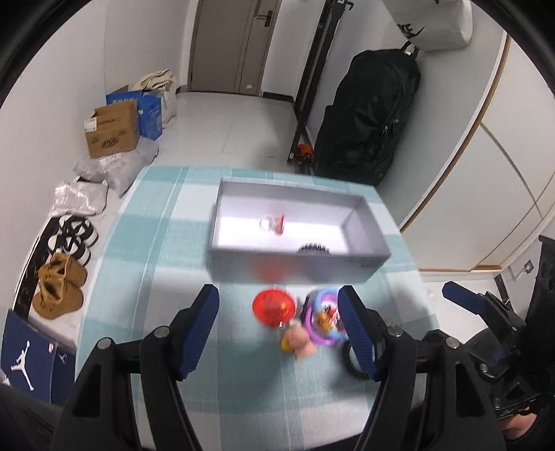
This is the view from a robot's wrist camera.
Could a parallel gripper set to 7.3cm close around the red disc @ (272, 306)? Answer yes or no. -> yes
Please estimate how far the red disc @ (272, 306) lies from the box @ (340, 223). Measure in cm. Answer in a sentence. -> Measured in 3D, the distance from the red disc @ (272, 306) to the box @ (340, 223) is 16.0cm.
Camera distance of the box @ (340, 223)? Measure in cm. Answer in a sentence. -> Seen from the camera, the box @ (340, 223) lies at a depth of 29.9cm.
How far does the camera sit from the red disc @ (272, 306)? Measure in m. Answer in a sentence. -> The camera is separated from the red disc @ (272, 306) by 0.204m.
